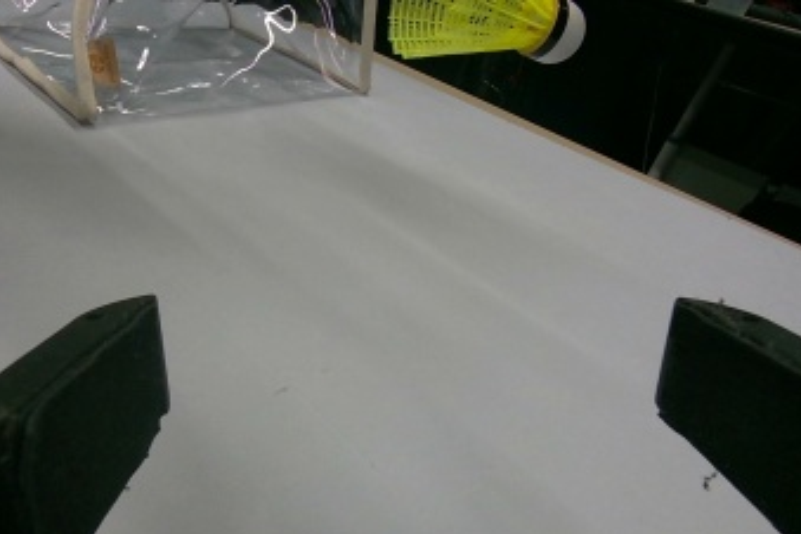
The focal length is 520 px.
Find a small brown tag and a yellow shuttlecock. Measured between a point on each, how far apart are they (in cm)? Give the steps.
Small brown tag: at (102, 53), depth ≈ 35.1 cm
Yellow shuttlecock: at (435, 27), depth ≈ 21.7 cm
Difference across the image ≈ 21.7 cm
Depth difference = 35.1 - 21.7 = 13.4 cm
Total distance = sqrt(difference across the image^2 + depth difference^2) = sqrt(21.7^2 + 13.4^2) = 25.5 cm
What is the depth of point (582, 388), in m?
0.217
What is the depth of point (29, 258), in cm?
21.7
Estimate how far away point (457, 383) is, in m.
0.206
